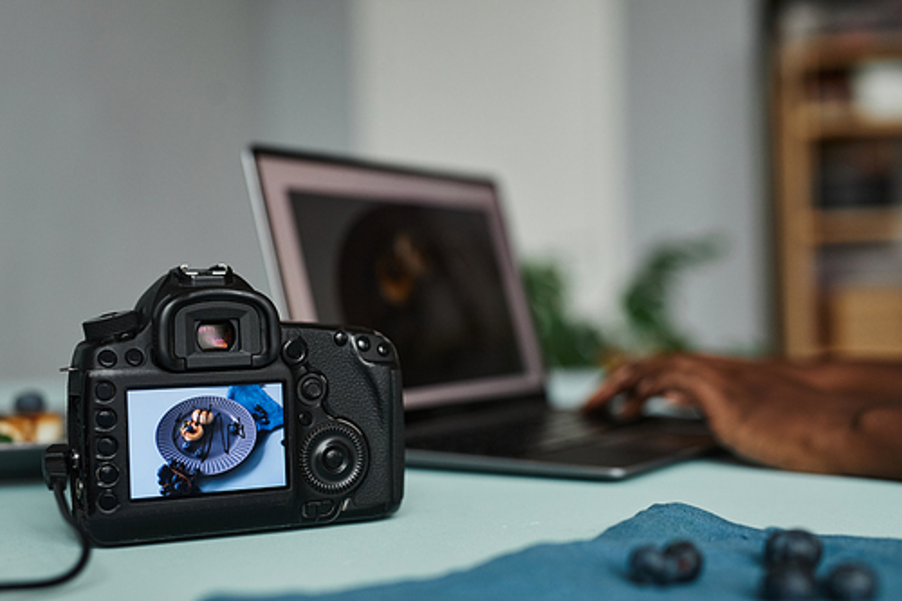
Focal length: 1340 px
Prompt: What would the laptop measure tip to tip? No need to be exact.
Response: End to end, the laptop spans about 35 cm.

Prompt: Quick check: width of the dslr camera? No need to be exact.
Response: Edge to edge, the dslr camera spans 15 cm.

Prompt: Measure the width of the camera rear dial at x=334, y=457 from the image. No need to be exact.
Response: For the camera rear dial at x=334, y=457, the width is 3 cm.

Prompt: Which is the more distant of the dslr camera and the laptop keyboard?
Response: In this photo, of the dslr camera and the laptop keyboard, the more distant one is the laptop keyboard.

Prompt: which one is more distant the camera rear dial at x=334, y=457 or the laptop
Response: In this photo, of the camera rear dial at x=334, y=457 and the laptop, the more distant one is the laptop.

